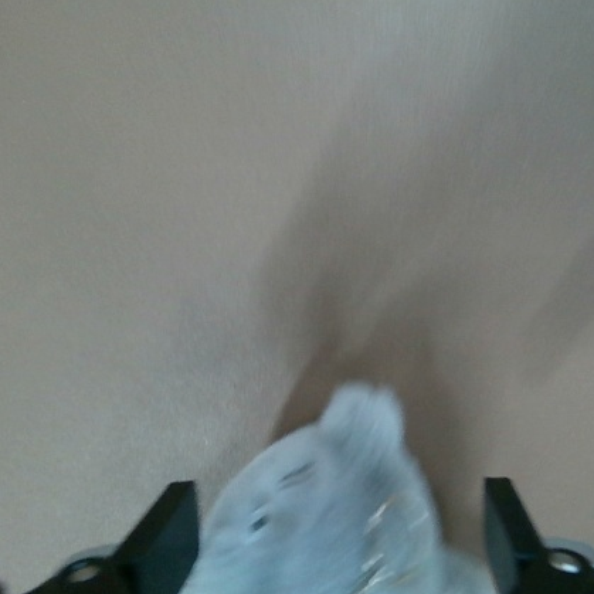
Cam view up-or-down from the tool axis for the plush toy ... down
